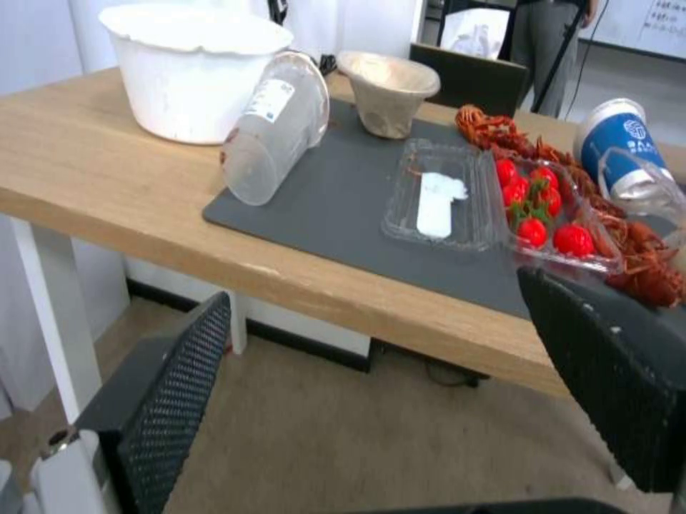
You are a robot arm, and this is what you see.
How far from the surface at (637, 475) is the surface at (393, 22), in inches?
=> 31.3 inches.
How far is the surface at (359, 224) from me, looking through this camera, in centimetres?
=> 34.4 centimetres.
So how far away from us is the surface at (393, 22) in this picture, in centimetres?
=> 75.0 centimetres.
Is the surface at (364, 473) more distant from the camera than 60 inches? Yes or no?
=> No.
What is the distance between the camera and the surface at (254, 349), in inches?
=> 48.0 inches.
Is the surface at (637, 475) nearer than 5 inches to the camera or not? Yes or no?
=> Yes.
